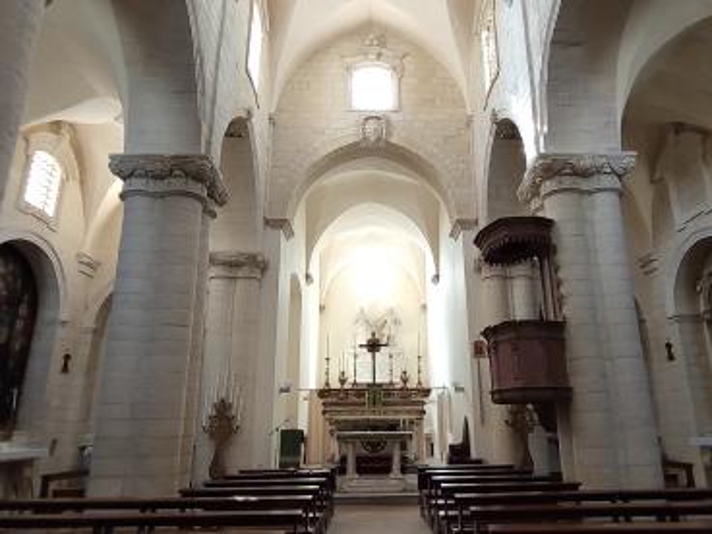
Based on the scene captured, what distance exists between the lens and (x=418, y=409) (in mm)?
15145

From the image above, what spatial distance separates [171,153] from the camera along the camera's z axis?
731 centimetres

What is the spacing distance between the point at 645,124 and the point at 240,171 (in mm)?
8005

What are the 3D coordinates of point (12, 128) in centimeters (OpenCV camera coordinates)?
(-170, -69, 291)

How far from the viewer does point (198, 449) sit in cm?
1033

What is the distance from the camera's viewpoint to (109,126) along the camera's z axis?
12.5 metres

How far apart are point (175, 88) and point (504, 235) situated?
15.8ft

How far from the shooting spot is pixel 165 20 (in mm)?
7140

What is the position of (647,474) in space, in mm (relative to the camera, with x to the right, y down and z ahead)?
(3256, 2323, 6232)

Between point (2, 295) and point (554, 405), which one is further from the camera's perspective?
point (2, 295)

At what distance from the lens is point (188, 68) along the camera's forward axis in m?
7.44

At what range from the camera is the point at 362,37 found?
14.8 meters

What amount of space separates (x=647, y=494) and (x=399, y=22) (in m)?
12.6

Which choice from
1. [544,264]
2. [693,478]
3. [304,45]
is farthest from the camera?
[304,45]

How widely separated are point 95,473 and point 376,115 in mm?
10064

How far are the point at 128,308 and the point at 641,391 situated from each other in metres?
5.97

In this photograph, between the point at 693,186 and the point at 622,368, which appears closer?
the point at 622,368

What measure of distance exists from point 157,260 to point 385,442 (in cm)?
856

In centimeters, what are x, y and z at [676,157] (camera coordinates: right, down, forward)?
(621, -211, 1078)

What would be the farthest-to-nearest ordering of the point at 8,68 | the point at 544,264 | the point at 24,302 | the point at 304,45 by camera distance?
the point at 304,45 > the point at 24,302 > the point at 544,264 > the point at 8,68

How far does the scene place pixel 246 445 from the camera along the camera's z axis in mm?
10790

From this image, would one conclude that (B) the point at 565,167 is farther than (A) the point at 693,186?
No

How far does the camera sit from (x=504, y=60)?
9923mm
